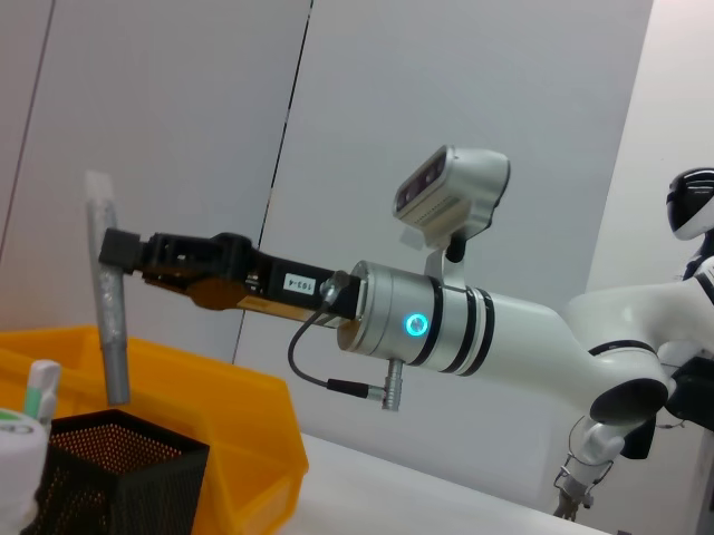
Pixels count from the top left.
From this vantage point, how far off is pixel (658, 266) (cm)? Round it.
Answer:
226 cm
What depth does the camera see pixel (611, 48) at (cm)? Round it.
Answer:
76 cm
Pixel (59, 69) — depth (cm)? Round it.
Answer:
51 cm
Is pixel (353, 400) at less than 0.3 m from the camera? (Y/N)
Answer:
N
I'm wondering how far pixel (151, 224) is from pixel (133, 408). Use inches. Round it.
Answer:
11 in
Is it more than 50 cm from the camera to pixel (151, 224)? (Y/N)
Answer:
Y
